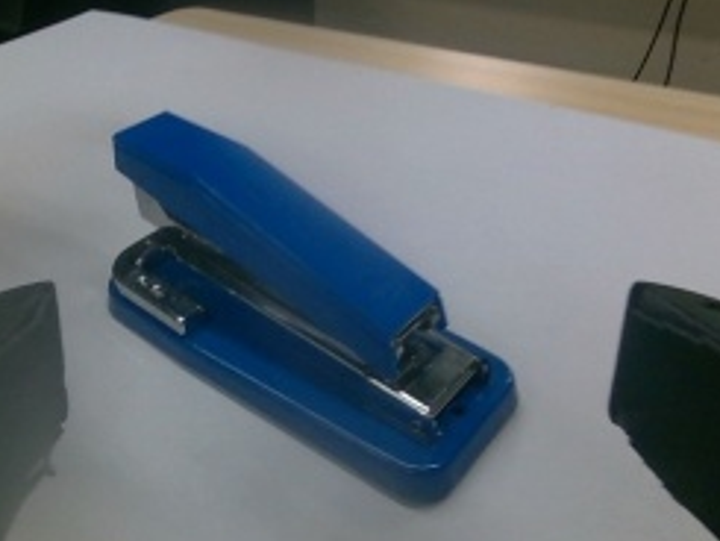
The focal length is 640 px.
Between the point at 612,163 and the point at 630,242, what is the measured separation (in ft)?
0.19

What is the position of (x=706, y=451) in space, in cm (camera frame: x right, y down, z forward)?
(4.1, 2.2, 8.2)

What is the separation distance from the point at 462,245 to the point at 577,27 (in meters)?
1.27

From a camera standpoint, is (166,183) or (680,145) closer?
(166,183)

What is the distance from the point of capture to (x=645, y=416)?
0.09 m

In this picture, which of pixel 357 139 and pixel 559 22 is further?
pixel 559 22

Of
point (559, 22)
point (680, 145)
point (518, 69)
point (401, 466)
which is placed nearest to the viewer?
point (401, 466)

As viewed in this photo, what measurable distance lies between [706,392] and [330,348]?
100mm

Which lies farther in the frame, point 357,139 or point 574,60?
point 574,60

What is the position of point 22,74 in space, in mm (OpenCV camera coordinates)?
(-227, -132, 403)

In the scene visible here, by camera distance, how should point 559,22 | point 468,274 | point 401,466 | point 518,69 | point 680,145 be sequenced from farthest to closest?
point 559,22 → point 518,69 → point 680,145 → point 468,274 → point 401,466

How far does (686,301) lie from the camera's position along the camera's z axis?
8.7 centimetres

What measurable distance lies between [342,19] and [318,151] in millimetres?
1429

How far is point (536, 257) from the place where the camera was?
232 millimetres

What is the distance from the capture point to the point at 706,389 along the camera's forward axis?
0.08 meters

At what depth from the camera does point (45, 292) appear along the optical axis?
8.3cm

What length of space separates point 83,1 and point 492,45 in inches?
35.86

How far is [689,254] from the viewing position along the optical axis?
9.09 inches

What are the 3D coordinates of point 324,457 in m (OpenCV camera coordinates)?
(-0.010, 0.048, 0.166)

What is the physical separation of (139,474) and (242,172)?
8.6 centimetres

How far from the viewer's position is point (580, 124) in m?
0.31

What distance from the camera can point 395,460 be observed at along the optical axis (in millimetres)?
154

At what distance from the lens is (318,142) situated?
1.005 ft
